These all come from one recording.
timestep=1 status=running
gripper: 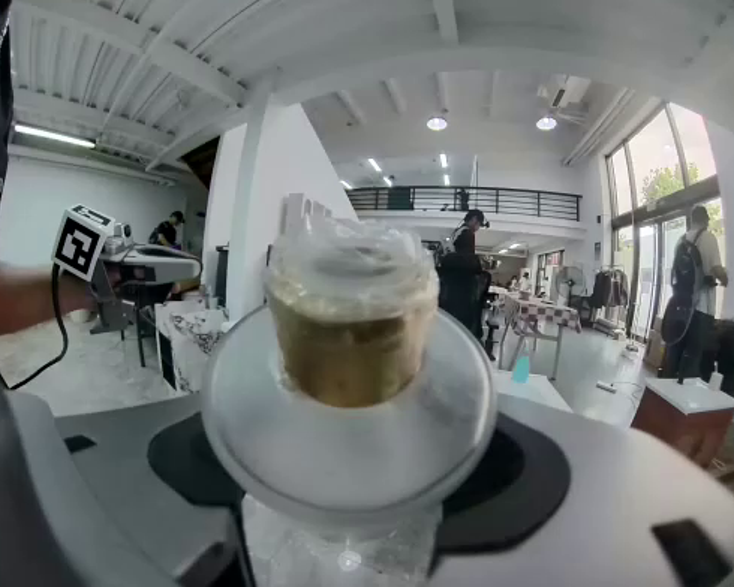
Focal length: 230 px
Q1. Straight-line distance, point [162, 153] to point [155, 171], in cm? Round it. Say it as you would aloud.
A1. One hundred two centimetres

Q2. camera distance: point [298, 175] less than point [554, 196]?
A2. Yes

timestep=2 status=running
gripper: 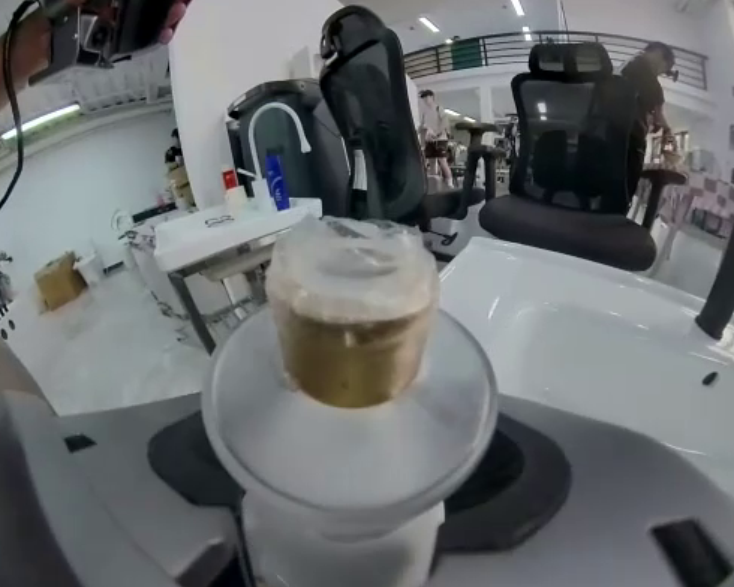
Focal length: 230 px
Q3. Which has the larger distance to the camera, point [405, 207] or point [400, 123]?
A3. Point [405, 207]

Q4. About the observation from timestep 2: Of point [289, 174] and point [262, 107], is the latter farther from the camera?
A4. No

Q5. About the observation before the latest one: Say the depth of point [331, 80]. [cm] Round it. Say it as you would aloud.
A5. One hundred twenty-nine centimetres

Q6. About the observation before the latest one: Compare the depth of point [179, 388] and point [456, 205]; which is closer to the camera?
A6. Point [179, 388]

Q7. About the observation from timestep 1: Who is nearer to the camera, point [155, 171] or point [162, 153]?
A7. Point [162, 153]

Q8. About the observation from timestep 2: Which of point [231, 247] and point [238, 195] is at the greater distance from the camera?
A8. Point [238, 195]

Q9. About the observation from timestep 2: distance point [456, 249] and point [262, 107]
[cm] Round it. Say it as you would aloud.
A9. Ninety-two centimetres

